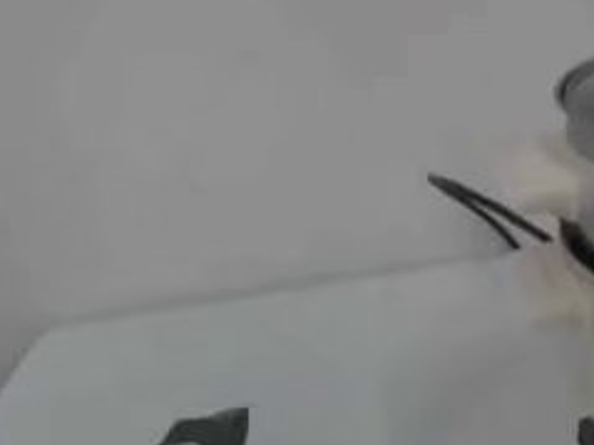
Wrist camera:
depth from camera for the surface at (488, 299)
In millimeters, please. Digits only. 684
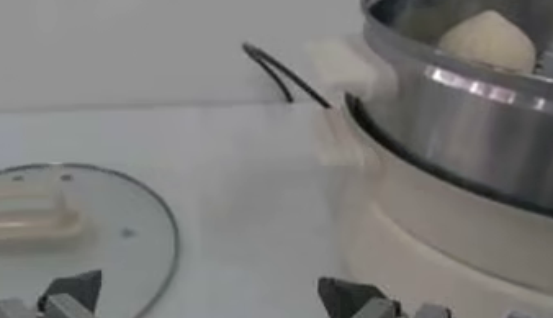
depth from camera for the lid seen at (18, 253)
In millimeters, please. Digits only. 458
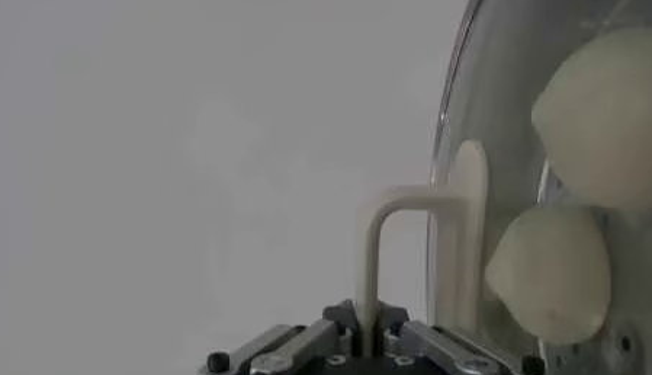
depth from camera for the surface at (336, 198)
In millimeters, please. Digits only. 520
